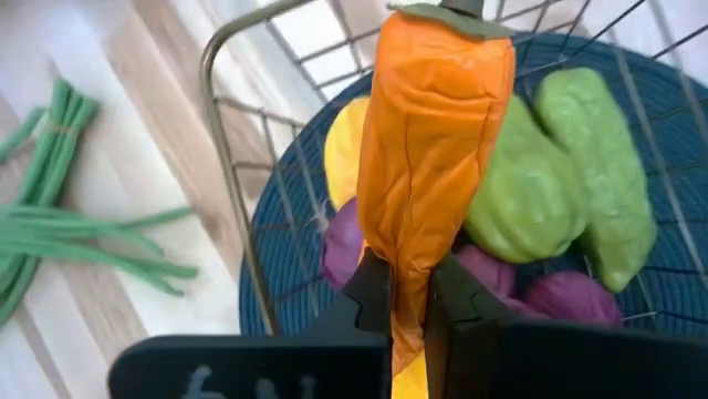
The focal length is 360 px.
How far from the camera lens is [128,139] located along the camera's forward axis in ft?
0.97

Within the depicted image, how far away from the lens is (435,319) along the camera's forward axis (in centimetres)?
6.7

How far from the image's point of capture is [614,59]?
0.23m

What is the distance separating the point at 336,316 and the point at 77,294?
0.34 metres

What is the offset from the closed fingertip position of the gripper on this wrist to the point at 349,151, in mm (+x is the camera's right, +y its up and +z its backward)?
(-16, 48, -99)

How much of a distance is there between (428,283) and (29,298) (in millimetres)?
384

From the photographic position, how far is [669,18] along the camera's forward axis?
229 mm

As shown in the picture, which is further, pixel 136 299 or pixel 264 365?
pixel 136 299

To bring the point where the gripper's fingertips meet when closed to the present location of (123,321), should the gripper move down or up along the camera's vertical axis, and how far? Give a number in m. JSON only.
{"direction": "down", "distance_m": 0.080}

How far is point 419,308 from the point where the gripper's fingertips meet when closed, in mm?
33

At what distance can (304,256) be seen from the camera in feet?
0.87

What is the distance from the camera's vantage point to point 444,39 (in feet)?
0.22

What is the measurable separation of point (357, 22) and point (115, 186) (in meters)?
0.24

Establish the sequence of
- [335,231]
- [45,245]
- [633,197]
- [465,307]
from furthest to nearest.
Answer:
1. [45,245]
2. [633,197]
3. [335,231]
4. [465,307]

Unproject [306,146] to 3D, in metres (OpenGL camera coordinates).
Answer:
(-0.038, 0.041, -0.266)

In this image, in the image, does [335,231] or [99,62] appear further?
[99,62]

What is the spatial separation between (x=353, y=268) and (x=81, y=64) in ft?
1.03

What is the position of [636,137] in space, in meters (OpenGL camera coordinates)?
(0.179, 0.041, -0.228)

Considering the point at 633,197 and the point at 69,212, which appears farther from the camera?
the point at 69,212

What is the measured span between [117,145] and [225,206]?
0.366 feet

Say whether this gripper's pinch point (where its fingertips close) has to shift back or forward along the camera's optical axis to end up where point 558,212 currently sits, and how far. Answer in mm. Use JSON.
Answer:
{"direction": "forward", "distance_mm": 67}

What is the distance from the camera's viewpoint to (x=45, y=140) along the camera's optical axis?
0.29 metres

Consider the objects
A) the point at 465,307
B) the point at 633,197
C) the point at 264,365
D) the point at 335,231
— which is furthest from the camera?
the point at 633,197

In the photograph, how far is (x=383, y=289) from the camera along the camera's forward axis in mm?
76

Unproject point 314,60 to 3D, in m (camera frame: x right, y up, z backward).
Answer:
(-0.033, 0.107, -0.270)

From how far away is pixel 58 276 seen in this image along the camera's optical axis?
0.994 feet

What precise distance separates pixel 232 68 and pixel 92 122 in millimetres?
135
